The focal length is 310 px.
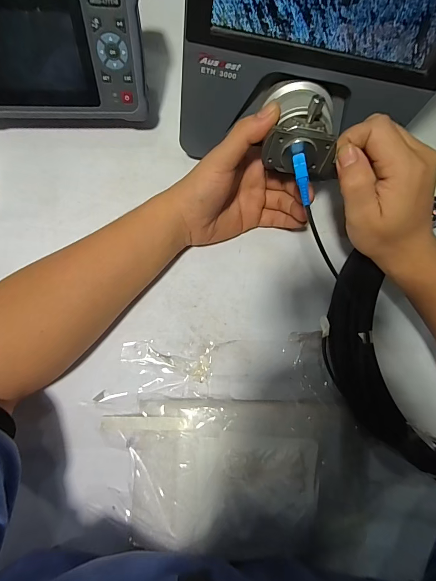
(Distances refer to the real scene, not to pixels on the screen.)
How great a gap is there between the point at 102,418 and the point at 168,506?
103 mm

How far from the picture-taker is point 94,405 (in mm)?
310

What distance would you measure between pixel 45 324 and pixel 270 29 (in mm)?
271

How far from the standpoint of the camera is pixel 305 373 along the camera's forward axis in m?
0.34

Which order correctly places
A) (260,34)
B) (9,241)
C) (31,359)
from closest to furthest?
(260,34) < (31,359) < (9,241)

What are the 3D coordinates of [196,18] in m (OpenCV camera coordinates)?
(-0.014, -0.179, 0.205)

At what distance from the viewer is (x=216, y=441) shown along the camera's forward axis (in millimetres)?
295

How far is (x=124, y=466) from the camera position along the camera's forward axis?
0.999 ft

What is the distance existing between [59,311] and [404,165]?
0.28 meters

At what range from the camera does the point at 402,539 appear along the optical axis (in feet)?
1.10

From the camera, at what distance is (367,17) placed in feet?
0.67

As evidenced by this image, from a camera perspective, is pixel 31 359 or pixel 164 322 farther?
pixel 164 322

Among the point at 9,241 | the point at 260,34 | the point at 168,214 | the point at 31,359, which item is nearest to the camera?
the point at 260,34

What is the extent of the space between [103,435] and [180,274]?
0.18 m

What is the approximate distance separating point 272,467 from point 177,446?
0.09 m

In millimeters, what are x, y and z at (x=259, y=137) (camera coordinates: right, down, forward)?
(33, -121, 245)

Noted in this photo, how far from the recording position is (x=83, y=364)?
31.3cm

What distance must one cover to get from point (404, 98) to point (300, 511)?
387mm

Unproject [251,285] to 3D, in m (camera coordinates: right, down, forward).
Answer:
(0.036, -0.006, 0.342)

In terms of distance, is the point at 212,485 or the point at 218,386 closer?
the point at 212,485

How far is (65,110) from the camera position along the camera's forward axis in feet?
0.98

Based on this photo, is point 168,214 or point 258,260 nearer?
point 168,214

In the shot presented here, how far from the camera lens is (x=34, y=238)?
12.60 inches
